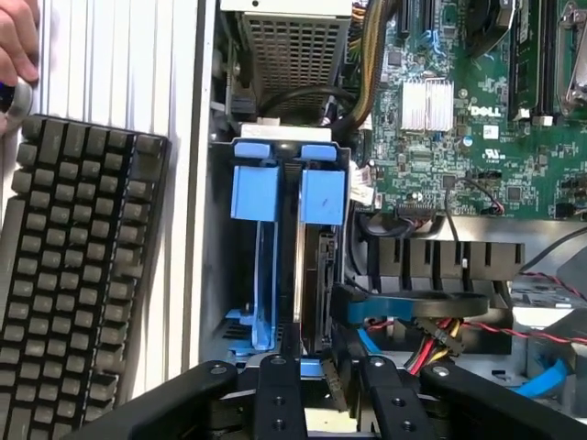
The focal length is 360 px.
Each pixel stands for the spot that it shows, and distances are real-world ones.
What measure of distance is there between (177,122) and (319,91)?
0.165m

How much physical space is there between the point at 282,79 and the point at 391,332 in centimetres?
18.2

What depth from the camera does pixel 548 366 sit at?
19.8cm

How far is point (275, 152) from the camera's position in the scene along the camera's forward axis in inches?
7.50

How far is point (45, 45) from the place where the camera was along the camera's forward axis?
34.0cm

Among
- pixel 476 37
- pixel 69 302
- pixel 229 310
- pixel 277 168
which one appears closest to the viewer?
pixel 277 168

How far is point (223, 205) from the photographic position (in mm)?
212

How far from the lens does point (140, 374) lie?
13.11 inches

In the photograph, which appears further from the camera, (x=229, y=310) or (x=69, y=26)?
(x=69, y=26)

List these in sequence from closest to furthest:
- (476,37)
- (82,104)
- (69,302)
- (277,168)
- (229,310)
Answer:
(277,168) < (229,310) < (476,37) < (69,302) < (82,104)

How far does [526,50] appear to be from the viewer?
0.986ft

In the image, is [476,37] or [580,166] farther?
[580,166]

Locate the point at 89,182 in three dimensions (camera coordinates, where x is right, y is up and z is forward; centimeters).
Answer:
(-17.4, 3.5, 30.6)

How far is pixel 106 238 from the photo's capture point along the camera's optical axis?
1.000 feet

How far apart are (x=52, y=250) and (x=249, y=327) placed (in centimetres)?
19.7

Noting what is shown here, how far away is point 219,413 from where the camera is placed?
93mm

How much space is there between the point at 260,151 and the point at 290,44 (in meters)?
0.069

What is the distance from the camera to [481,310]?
178 millimetres

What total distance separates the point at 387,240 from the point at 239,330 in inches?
4.46

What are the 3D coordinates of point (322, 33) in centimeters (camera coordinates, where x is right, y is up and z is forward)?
(1.5, 9.9, 18.6)

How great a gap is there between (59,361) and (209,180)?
0.811ft

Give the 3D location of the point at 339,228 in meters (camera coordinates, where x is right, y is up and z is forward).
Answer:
(0.024, -0.002, 0.186)
